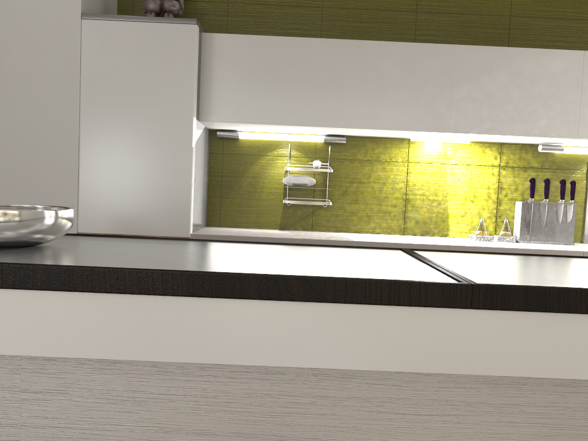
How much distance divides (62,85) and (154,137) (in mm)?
486

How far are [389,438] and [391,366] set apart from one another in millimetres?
334

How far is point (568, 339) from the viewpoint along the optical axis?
3.55ft

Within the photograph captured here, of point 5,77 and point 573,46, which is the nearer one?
point 5,77

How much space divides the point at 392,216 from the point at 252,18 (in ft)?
4.44

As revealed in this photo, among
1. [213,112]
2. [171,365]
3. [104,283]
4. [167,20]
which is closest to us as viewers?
[104,283]

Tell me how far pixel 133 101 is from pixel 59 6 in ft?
1.79

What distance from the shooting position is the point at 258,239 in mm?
2424

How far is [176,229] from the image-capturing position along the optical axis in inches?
95.1

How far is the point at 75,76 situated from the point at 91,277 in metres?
1.64

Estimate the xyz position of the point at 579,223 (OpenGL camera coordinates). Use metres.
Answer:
(1.62, -0.01, -2.89)

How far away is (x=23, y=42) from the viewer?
7.73 ft

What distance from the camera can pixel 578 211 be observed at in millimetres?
2887

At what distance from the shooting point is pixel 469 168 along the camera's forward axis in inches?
113

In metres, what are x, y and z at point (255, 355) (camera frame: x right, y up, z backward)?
(-0.08, -0.29, -1.08)

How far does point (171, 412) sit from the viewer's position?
1.30 meters

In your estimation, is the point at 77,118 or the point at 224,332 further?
the point at 77,118

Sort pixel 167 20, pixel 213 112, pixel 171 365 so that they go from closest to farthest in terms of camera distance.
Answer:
pixel 171 365, pixel 167 20, pixel 213 112

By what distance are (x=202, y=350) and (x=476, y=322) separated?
1.91 feet

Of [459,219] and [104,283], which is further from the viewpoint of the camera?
[459,219]

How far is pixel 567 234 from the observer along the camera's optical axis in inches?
108

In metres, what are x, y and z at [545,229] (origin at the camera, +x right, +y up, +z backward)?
(1.35, -0.05, -2.74)

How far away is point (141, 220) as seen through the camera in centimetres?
241
